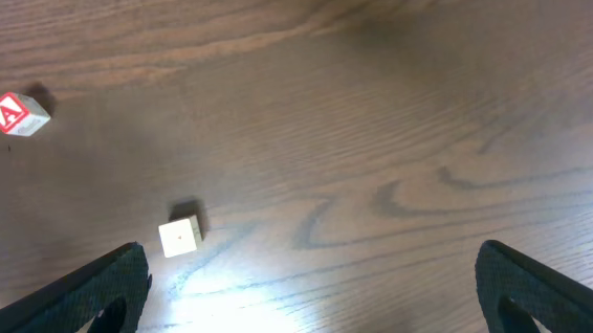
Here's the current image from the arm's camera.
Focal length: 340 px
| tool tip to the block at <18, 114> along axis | 228 mm |
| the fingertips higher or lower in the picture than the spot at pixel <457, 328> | Higher |
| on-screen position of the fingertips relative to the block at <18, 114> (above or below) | Below |
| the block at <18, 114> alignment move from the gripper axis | Left: 276 mm / down: 37 mm |
